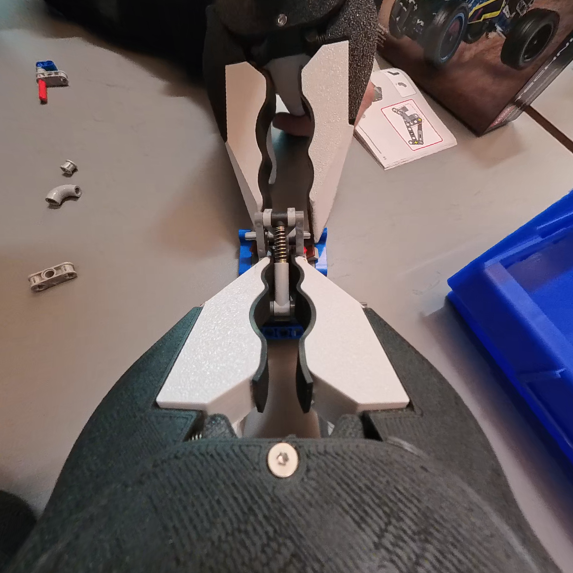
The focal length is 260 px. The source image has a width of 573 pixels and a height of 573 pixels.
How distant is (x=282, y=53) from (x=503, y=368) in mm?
235

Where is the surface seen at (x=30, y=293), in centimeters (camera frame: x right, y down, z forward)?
(-15.3, 0.4, 15.1)

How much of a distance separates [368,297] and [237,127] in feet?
0.450

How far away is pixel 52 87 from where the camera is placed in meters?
0.221

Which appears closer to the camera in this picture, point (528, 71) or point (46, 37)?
point (528, 71)

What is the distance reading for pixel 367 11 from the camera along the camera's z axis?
0.413 feet

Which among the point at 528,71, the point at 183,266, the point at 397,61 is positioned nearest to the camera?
the point at 183,266

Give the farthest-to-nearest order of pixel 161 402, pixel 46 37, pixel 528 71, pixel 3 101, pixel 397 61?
pixel 397 61, pixel 46 37, pixel 528 71, pixel 3 101, pixel 161 402

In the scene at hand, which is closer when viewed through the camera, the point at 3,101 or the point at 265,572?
the point at 265,572

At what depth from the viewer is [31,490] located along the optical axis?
0.117m

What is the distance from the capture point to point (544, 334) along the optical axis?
13.0 centimetres

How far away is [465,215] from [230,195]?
20.5cm

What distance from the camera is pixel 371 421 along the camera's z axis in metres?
0.061

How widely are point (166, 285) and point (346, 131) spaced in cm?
14.1

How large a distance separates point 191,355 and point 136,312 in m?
0.102

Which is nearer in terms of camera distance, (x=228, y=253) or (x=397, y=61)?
(x=228, y=253)

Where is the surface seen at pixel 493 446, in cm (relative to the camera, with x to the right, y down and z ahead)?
(12.1, 9.4, 15.5)

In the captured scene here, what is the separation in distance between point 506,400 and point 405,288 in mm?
91

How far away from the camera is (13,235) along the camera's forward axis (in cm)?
16.3

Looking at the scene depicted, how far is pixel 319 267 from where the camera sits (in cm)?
16.6

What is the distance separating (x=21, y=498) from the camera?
0.115 meters

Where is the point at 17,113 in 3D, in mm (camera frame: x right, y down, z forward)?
(-221, -142, 203)

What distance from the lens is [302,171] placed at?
22.3 centimetres
